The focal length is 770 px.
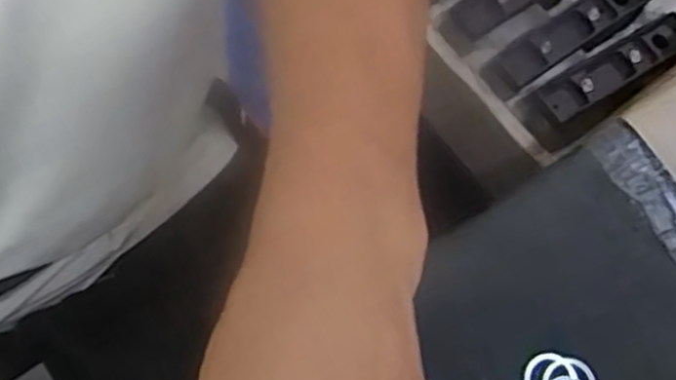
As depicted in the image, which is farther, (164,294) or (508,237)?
(164,294)

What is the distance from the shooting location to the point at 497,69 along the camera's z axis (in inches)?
22.38

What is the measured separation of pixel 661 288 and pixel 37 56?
307 mm

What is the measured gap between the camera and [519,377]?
36.5 cm

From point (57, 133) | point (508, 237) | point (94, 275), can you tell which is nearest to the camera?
point (57, 133)

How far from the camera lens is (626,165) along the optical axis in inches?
15.87

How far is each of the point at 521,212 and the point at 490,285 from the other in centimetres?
4.1

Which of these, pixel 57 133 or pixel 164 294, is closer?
pixel 57 133

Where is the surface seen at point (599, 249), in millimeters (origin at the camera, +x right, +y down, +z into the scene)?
(129, 30, 388)

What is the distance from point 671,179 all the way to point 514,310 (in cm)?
11.0

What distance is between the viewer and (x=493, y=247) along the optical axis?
37.9cm

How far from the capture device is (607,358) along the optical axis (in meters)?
0.37

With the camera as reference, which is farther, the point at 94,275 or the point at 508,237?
the point at 94,275

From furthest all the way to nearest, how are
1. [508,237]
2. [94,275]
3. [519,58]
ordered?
[519,58] → [94,275] → [508,237]

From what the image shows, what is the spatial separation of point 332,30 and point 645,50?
0.40m

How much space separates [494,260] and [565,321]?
0.04 meters

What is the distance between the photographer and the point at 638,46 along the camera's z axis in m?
0.59

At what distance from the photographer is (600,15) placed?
1.949 feet

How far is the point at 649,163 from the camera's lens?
404mm

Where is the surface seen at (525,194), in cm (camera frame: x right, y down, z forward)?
(9.3, 0.2, 39.2)

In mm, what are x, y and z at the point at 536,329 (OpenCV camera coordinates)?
(94, 67, 372)

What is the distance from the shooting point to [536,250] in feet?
1.26

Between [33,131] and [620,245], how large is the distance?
0.28m
